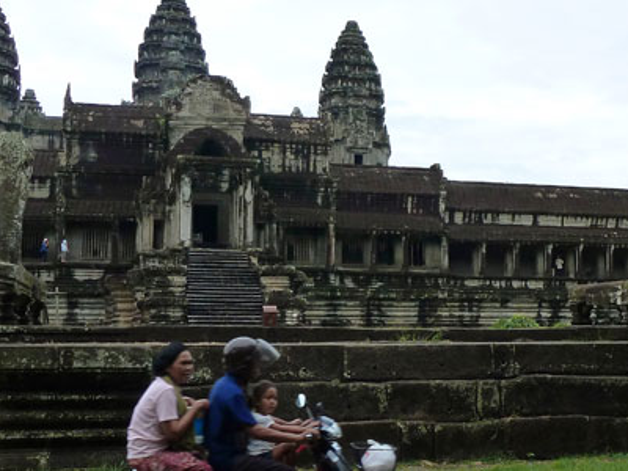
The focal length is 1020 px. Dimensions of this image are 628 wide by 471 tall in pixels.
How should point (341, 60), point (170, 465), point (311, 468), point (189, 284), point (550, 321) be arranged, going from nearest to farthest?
point (170, 465) < point (311, 468) < point (189, 284) < point (550, 321) < point (341, 60)

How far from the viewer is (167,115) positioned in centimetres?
3940

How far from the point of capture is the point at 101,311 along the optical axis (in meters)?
36.6

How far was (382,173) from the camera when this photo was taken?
42.5m

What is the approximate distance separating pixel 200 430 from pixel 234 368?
1.45ft

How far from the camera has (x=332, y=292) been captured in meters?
33.9

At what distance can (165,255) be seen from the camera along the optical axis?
3367 cm

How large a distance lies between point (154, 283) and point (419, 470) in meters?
24.2

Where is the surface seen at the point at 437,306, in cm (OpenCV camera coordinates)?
(432, 251, 3556)

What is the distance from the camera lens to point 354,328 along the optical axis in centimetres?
1406

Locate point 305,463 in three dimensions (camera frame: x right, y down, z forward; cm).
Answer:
(-6, 174, 779)

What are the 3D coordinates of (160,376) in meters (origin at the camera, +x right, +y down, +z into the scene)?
(-0.87, 0.80, 5.93)

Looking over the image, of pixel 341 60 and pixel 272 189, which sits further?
pixel 341 60

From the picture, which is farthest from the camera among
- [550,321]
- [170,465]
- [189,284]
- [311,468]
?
[550,321]

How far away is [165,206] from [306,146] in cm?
674

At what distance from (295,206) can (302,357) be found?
107ft

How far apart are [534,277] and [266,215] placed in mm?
11571

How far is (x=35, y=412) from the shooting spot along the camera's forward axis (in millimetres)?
7674

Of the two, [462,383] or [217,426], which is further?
[462,383]

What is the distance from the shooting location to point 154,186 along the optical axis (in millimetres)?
38550

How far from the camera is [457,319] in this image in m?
35.9

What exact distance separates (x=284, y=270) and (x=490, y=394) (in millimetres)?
24089

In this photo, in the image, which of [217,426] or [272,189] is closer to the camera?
[217,426]
